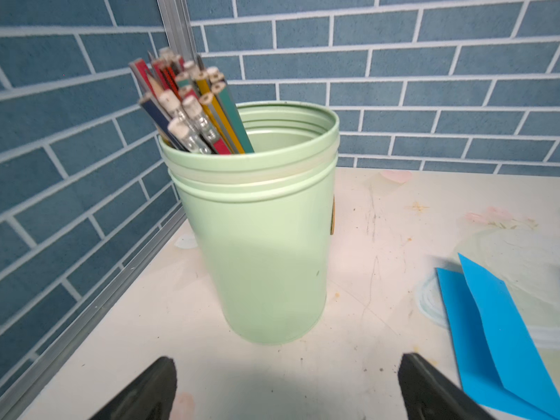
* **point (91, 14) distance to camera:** 0.327 m.
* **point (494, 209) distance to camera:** 0.318 m.
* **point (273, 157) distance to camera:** 0.116 m.
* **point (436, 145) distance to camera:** 0.417 m.
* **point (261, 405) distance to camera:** 0.161 m.
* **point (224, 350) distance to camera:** 0.193 m.
